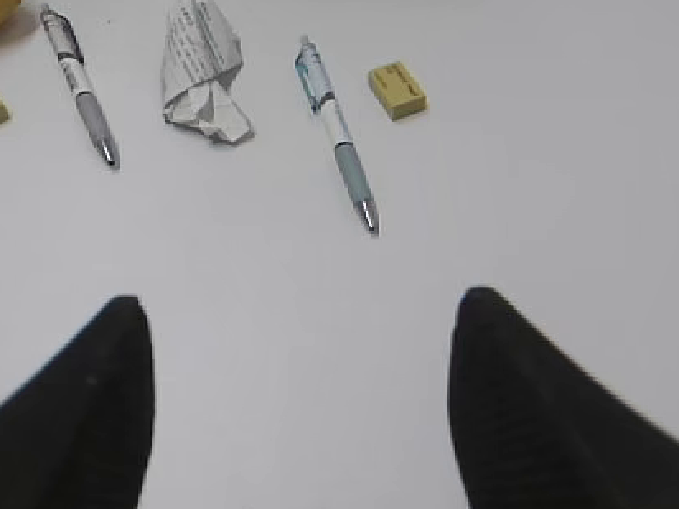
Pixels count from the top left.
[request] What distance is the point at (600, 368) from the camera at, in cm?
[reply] Maybe 36.3 cm.
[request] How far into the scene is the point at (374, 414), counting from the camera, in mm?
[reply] Maybe 353 mm.
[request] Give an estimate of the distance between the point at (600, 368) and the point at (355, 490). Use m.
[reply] About 0.119 m.
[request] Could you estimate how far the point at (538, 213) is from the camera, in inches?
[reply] Around 16.0 in.
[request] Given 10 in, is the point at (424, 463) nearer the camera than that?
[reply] No
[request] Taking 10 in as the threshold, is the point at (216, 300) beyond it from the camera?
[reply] Yes
